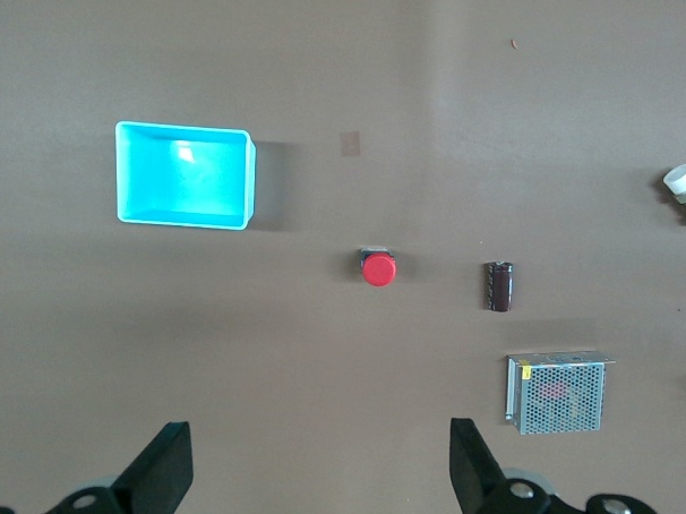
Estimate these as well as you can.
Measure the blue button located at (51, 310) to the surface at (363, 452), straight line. No blue button visible.
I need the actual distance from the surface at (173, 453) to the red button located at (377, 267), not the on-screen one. About 37.8 centimeters.
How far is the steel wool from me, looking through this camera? Not in view.
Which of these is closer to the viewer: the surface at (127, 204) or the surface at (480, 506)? The surface at (480, 506).
